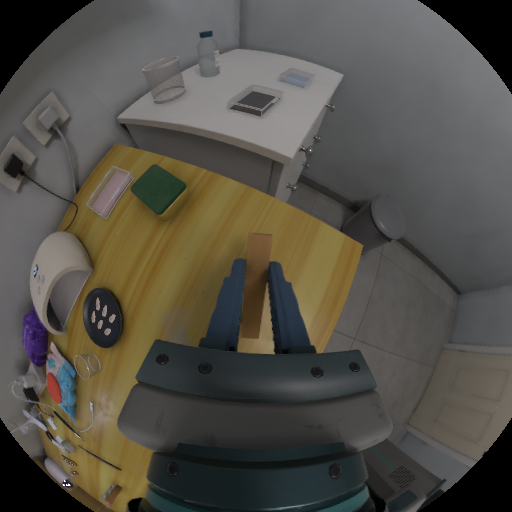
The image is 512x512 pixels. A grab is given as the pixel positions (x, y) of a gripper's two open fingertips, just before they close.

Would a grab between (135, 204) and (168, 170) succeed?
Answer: Yes

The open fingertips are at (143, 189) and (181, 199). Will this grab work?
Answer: No

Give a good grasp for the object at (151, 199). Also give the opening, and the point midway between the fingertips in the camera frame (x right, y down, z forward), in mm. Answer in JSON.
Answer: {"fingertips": [[144, 212], [178, 176]], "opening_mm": 87, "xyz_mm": [-162, -106, 271]}

